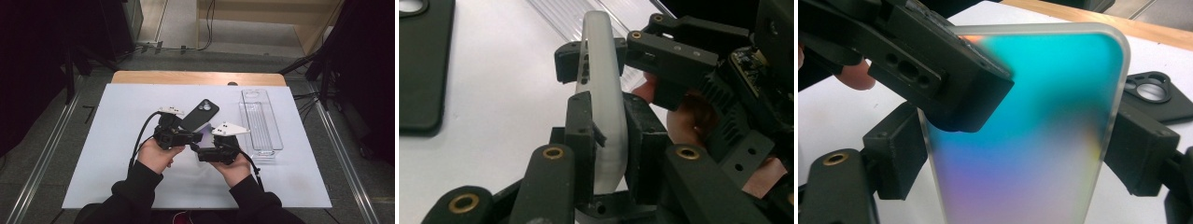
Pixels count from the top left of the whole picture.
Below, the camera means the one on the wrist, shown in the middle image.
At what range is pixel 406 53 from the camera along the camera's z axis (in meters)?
0.21

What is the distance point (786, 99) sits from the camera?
11.9 centimetres

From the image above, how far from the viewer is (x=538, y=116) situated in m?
0.26

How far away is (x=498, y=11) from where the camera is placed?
29.2 cm

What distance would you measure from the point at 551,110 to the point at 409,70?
0.433 feet

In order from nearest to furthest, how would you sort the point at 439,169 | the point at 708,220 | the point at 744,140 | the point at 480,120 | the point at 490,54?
the point at 708,220, the point at 744,140, the point at 439,169, the point at 480,120, the point at 490,54

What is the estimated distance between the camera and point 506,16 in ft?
0.97

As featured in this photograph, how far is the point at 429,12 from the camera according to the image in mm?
237

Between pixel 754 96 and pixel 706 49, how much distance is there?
0.170 ft

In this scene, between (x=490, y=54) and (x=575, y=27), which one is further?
(x=575, y=27)

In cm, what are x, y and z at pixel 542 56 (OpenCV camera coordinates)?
(-6.4, -6.5, 29.3)

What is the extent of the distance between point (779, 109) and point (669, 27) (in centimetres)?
7.6

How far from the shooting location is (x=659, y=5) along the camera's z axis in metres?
0.48

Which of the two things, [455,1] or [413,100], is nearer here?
[413,100]

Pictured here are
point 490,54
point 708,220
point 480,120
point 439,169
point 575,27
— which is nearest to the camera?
point 708,220

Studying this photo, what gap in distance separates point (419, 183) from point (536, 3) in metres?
0.25

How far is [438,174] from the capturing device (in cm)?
19.0

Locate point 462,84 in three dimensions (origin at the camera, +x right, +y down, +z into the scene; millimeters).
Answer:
(-127, -26, 232)

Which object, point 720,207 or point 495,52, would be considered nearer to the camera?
point 720,207

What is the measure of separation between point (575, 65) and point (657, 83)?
0.05 meters

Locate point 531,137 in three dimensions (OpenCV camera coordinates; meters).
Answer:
(-0.063, 0.024, 0.243)

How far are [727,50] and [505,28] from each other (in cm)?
23.0

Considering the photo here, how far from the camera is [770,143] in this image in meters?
0.11
